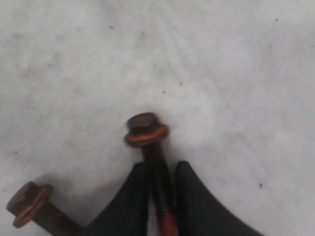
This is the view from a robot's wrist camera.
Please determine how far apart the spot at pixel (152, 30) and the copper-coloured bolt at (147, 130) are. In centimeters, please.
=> 4.2 cm.
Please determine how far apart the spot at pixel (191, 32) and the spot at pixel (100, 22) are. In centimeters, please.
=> 3.8 cm.
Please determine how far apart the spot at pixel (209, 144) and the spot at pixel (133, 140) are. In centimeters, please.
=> 3.7 cm.
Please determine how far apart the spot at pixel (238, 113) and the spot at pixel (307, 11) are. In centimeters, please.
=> 5.4 cm.
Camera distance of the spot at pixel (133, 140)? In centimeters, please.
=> 10.3 cm.
